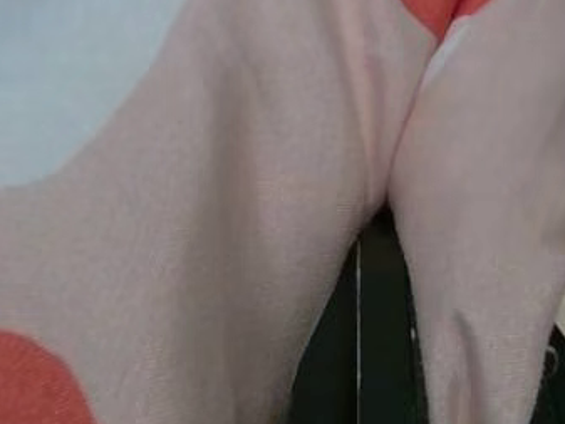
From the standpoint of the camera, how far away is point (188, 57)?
9.3cm

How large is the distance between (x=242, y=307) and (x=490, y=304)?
0.096 feet

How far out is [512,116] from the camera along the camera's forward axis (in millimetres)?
93

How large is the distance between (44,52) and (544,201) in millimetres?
71

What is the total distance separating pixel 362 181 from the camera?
0.099 m

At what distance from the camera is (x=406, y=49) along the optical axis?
11.0 centimetres

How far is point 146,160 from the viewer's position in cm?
8.2

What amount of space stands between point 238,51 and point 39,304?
0.045m

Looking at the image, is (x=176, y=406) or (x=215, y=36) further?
(x=215, y=36)

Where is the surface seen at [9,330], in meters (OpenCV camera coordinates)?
(-0.027, 0.012, 0.073)

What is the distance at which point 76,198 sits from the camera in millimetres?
79

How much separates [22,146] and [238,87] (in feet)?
0.094

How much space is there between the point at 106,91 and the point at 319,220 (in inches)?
1.29

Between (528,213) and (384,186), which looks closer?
(528,213)

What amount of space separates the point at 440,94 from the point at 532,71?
0.58 inches

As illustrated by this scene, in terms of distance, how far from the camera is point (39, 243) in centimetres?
7.6

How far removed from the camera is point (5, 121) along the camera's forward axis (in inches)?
3.43

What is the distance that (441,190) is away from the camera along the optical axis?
0.288ft

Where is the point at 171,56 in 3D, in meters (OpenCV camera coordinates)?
(-0.015, -0.021, 0.093)

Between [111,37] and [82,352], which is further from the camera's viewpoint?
[111,37]

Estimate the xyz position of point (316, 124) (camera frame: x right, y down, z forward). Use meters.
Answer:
(0.005, -0.013, 0.098)
